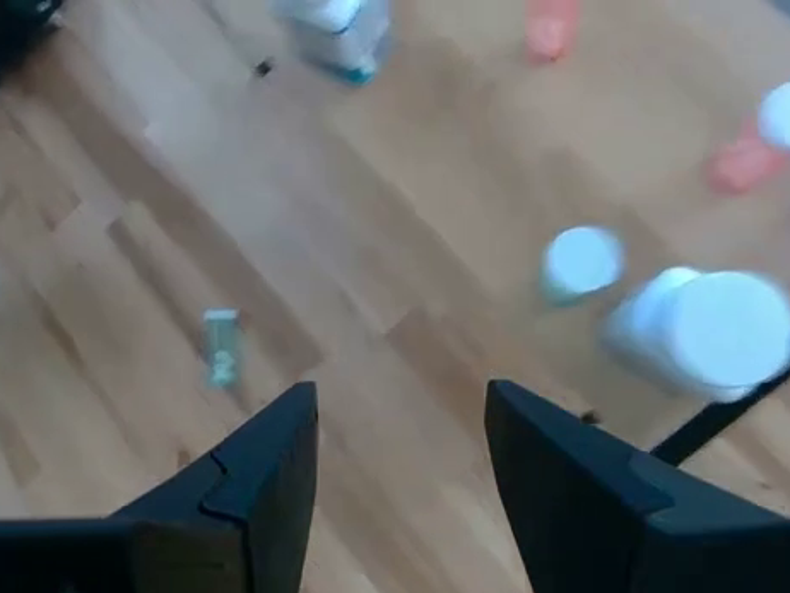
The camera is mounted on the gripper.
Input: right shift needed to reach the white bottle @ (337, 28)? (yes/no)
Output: no
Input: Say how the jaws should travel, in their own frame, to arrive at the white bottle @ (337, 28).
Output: left 2.1 cm, up 8.8 cm, forward 19.4 cm
